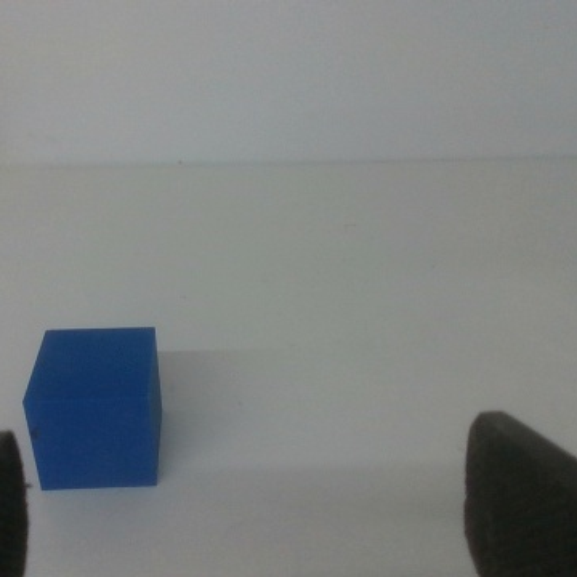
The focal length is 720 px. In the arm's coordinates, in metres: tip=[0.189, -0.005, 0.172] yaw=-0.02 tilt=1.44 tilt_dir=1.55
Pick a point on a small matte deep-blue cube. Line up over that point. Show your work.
Small matte deep-blue cube: pixel (93, 407)
Going straight down, the gripper lands: below the picture
Gap right in the picture ≈ -0.061 m
Gap up in the picture ≈ 0.149 m
Picture right, in the arm's axes = (cos(yaw), sin(yaw)) = (cos(-0.02), sin(-0.02)) = (1.000, -0.020)
Picture up, in the arm's axes = (-sin(yaw), cos(yaw)) = (0.020, 1.000)
Move = gap right * picture right + gap up * picture up = -0.061 * (1.000, -0.020) + 0.149 * (0.020, 1.000) = (-0.058, 0.150) m
Target = tip + move = (0.189, -0.005) + (-0.058, 0.150) = (0.131, 0.145) m
Length of the move = sqrt((-0.058)^2 + 0.150^2) = 0.161 m
Lined up already (within 0.02 m)? 0.161 >= 0.02, so no
